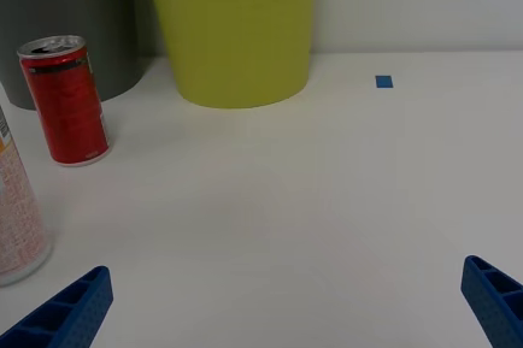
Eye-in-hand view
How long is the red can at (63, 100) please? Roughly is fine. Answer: 11 centimeters
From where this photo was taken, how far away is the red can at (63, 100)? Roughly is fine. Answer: 39 centimeters
